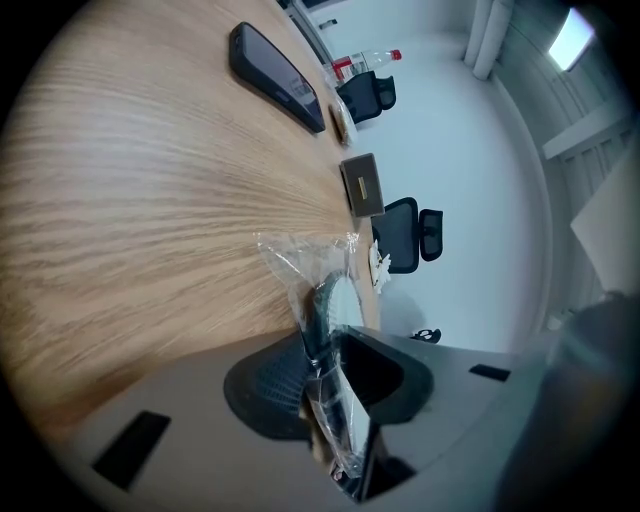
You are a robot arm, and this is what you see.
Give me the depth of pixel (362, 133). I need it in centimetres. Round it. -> That's 129 cm.
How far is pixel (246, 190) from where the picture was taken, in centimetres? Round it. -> Looks like 8 cm.
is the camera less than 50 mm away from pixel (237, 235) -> no
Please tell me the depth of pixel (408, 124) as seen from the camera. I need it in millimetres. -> About 1107 mm from the camera.
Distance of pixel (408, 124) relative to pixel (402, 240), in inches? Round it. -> roughly 50 in
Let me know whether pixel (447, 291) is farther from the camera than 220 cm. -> no
